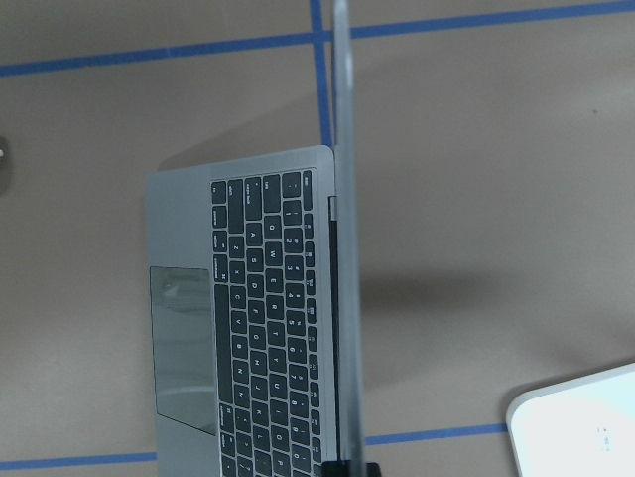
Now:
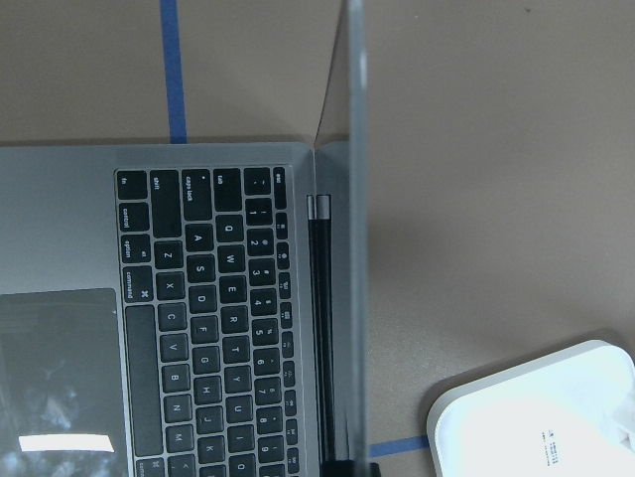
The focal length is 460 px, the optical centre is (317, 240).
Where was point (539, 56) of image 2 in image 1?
[603, 142]
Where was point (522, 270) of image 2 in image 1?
[586, 307]
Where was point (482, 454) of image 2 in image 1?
[549, 440]
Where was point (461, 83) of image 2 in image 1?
[536, 169]
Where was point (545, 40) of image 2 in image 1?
[609, 129]
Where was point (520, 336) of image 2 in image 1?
[583, 355]
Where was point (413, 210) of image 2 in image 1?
[497, 264]
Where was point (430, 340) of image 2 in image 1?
[509, 356]
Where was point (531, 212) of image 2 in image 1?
[594, 262]
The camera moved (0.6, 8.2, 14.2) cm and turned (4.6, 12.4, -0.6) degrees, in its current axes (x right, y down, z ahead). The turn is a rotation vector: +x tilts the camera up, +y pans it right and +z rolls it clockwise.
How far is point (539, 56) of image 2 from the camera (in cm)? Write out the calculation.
Same point in image 1: (603, 142)
Lens distortion: small
Corrected for the turn = (603, 142) rotated by (-4.6, -12.4, 0.6) degrees = (478, 190)
Disparity in y = 190 − 56 = 134 px
Pixels from centre = 190 − 240 = -50 px
Depth = (focal length × move down − pixels from centre × move ahead) ÷ disparity = (460 × 8.2 − (-50) × 14.2) ÷ 134 = (3772 − (-710)) ÷ 134 = 4482 ÷ 134 = 33.4 cm
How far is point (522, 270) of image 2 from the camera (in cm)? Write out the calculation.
Same point in image 1: (586, 307)
Lens distortion: small
Corrected for the turn = (586, 307) rotated by (-4.6, -12.4, 0.6) degrees = (468, 339)
Disparity in y = 339 − 270 = 69 px
Pixels from centre = 339 − 240 = 99 px
Depth = (focal length × move down − pixels from centre × move ahead) ÷ disparity = (460 × 8.2 − 99 × 14.2) ÷ 69 = (3772 − 1405.8) ÷ 69 = 2366.2 ÷ 69 = 34.3 cm
